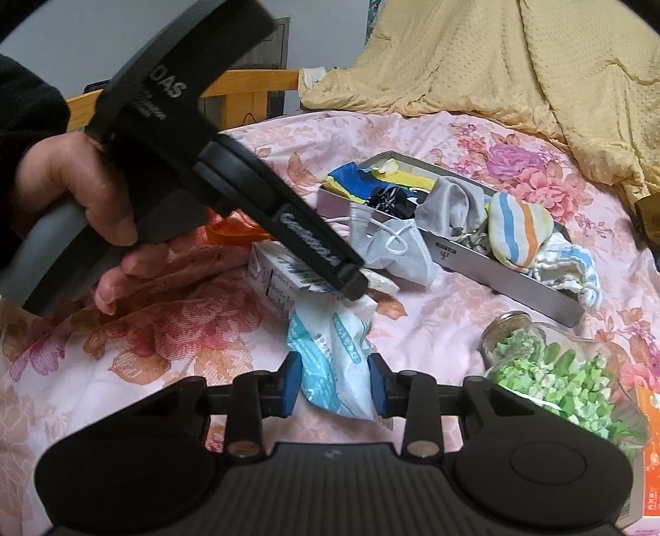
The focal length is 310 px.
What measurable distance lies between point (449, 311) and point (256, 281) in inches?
7.12

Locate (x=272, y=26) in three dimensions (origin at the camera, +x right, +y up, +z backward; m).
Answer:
(-0.024, 0.102, -0.086)

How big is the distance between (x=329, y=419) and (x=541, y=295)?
257 mm

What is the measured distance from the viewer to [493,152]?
54.5 cm

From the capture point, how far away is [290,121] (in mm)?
503

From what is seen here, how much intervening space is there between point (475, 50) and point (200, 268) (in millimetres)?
903

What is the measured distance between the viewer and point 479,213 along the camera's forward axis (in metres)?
0.310

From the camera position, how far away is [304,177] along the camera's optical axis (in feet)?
1.309

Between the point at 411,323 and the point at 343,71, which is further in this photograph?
the point at 343,71

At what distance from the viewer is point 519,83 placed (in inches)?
22.26

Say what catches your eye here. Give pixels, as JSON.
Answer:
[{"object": "blue-and-white soft packet", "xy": [334, 367]}]

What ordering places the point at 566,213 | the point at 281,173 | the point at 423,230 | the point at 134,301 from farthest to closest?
the point at 566,213 > the point at 281,173 > the point at 423,230 > the point at 134,301

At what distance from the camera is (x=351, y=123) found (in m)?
0.488

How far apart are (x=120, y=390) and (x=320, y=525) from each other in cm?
17.6

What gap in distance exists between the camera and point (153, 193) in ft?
0.376

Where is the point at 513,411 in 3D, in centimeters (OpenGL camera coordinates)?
(4.9, -3.5, -6.8)

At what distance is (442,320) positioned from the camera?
26.7 centimetres

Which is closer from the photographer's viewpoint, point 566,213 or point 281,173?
point 281,173
